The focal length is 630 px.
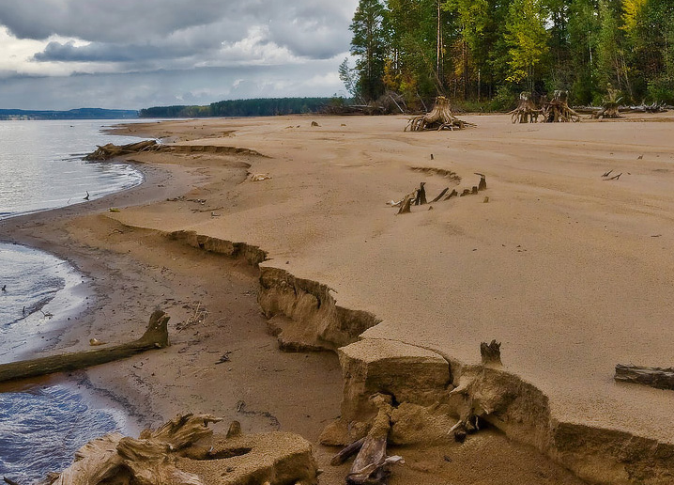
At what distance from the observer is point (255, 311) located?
6224 millimetres

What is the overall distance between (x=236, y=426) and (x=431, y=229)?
140 inches

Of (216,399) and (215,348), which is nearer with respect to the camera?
(216,399)

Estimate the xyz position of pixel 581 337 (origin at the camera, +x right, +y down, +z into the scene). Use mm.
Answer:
(1430, 555, 3724)

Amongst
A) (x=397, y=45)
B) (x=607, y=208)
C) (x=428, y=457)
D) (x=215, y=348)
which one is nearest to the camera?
(x=428, y=457)

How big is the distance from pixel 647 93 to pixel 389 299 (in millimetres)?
32622

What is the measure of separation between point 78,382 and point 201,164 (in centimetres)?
1513

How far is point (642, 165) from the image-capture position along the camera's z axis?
9.24m

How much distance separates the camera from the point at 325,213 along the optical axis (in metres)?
8.31

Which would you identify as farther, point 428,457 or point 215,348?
point 215,348

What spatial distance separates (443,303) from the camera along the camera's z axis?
4.48m

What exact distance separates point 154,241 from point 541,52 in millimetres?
33931

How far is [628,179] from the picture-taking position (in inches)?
328

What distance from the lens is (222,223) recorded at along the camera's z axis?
8771 millimetres

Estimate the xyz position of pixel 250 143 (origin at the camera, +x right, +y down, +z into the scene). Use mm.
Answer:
(-2878, -3293, 20832)

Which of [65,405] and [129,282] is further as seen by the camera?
[129,282]

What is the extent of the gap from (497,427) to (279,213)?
582 cm

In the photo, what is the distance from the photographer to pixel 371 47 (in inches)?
1980

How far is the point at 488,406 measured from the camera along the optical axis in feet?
10.6

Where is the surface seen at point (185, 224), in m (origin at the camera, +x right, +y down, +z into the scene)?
(-2.31, -0.28, 9.61)

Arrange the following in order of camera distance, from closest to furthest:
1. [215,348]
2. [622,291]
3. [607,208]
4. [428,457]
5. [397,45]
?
1. [428,457]
2. [622,291]
3. [215,348]
4. [607,208]
5. [397,45]

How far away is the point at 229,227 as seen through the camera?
8.38 meters

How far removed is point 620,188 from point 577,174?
1.36 meters
